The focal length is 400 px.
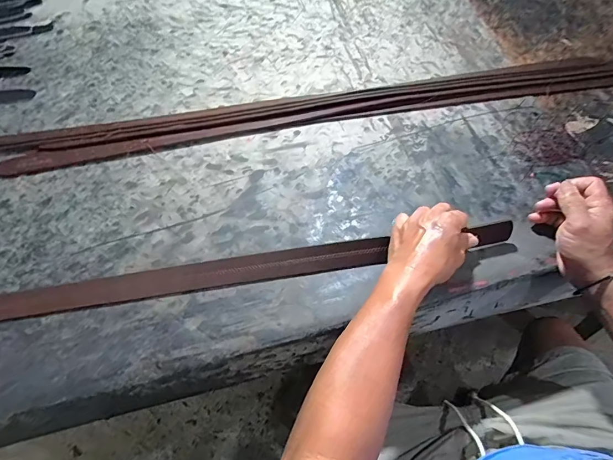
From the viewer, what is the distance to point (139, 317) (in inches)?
19.24

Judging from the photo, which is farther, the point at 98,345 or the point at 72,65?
the point at 72,65

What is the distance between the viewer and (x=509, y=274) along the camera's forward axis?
48.4cm

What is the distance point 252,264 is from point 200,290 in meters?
0.073

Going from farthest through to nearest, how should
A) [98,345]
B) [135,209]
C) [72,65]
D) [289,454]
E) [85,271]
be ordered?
1. [72,65]
2. [135,209]
3. [85,271]
4. [98,345]
5. [289,454]

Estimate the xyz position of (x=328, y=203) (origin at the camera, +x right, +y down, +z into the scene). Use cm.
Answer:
(3.1, -3.8, 56.3)

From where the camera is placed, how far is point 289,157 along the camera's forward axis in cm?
61.1

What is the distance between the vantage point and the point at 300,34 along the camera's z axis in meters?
0.764

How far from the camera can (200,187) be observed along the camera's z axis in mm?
589

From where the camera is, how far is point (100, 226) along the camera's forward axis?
564 millimetres

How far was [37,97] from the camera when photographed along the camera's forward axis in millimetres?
711

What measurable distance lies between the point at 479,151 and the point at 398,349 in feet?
1.190

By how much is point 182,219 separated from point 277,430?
78.7cm

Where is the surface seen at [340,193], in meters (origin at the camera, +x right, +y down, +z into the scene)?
(0.050, -0.053, 0.569)

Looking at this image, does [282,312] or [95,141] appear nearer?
[282,312]

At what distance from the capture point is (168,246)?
1.775 ft

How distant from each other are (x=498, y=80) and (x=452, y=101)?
0.095 metres

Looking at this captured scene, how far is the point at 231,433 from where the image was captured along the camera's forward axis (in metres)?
1.106

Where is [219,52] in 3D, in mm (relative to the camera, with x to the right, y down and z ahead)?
(-163, -332, 749)

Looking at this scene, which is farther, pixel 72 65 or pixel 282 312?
pixel 72 65

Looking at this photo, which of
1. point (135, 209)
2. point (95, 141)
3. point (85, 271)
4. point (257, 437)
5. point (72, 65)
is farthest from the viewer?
point (257, 437)

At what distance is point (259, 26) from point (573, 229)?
25.59 inches

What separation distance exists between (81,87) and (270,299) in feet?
1.783
